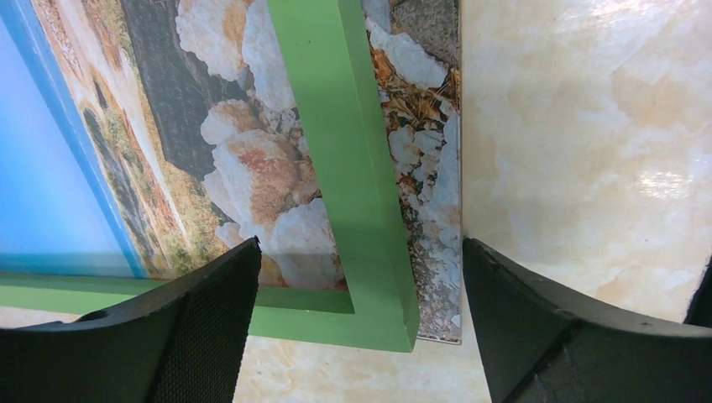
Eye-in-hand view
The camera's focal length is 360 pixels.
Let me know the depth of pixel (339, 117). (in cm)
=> By my estimate, pixel (339, 117) is 11.7 centimeters from the camera.
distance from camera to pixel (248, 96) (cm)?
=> In camera coordinates, pixel (248, 96) has a depth of 14.3 centimeters.
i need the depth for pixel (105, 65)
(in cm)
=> Pixel (105, 65) sits 15.8 centimeters from the camera.
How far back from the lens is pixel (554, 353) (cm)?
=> The camera sees pixel (554, 353) at a depth of 7.7 centimeters.
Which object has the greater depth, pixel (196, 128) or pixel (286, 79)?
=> Comparing pixel (286, 79) and pixel (196, 128), the more distant object is pixel (196, 128).
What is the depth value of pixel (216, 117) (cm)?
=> The camera sees pixel (216, 117) at a depth of 15.2 centimeters.
